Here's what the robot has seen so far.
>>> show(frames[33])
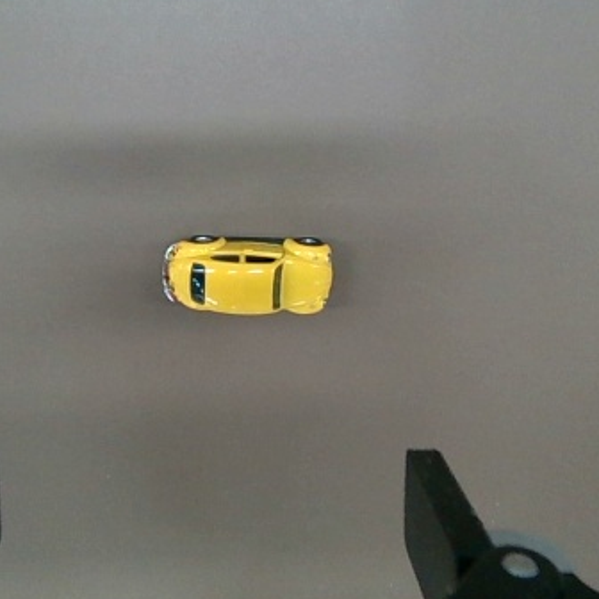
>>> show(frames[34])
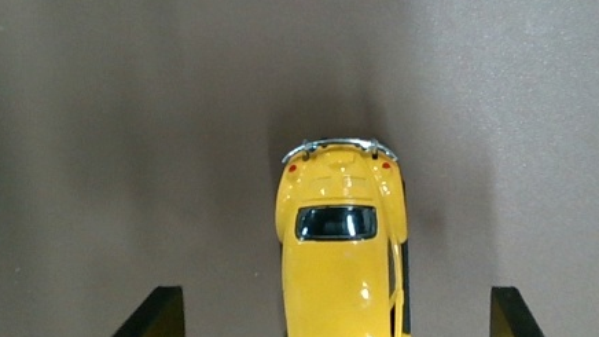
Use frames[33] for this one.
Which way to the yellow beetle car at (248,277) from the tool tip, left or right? Right, I think.
